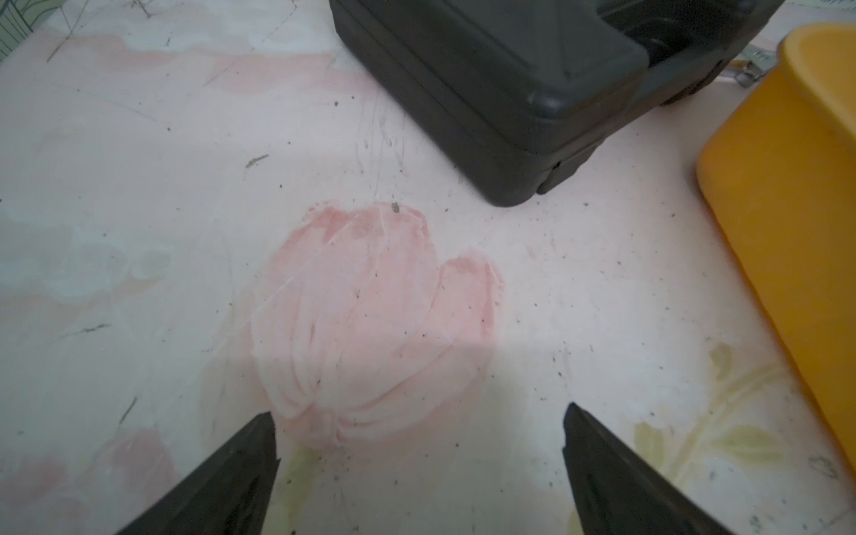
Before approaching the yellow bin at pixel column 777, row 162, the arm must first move sixteen centimetres right and six centimetres up.
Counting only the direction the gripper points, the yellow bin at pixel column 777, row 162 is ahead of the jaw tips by seven centimetres.
